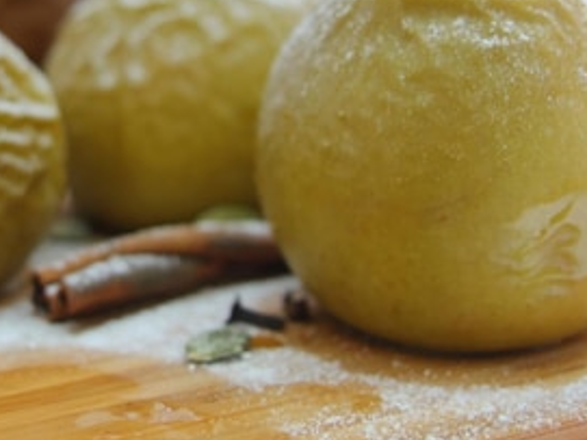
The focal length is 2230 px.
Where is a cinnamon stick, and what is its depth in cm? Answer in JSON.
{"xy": [154, 265], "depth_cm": 46.3}
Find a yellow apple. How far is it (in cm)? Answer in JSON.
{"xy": [464, 157], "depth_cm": 41.5}
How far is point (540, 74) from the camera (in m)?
0.42
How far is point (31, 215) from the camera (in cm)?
46.5
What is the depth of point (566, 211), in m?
0.41
